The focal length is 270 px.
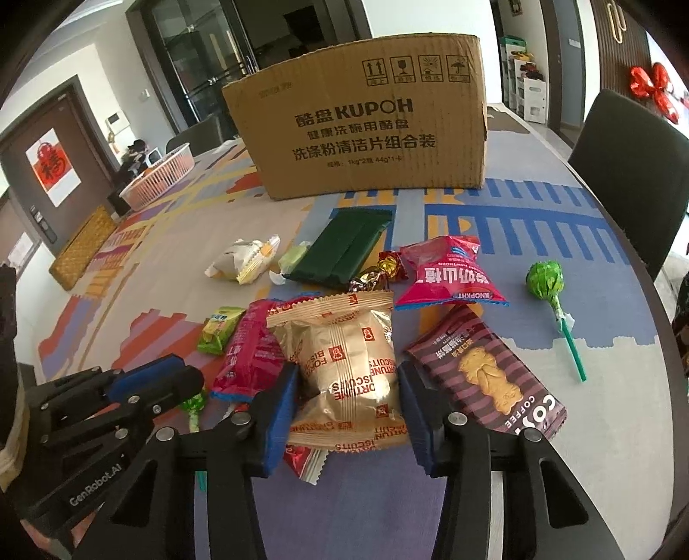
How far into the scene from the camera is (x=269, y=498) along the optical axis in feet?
0.344

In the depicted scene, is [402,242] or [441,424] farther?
[402,242]

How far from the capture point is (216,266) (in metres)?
0.208

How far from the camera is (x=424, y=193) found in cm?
23.3

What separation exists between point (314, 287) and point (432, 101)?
0.574ft

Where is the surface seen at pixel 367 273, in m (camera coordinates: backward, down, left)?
(-0.159, -0.014, -0.011)

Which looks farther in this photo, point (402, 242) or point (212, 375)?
point (402, 242)

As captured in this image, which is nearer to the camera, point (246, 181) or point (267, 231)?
point (267, 231)

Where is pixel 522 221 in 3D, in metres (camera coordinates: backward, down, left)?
(-0.183, -0.064, -0.147)

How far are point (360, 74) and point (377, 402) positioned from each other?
0.727 ft

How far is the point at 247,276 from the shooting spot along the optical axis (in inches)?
7.57

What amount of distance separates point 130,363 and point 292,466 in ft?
0.686

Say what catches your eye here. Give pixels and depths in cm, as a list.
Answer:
- gold biscuit bag (345, 366): 10.2 cm

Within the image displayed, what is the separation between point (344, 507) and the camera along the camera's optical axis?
0.320ft

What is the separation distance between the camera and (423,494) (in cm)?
9.4

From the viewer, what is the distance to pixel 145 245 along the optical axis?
349 millimetres

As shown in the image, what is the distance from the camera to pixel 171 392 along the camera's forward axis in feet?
0.364
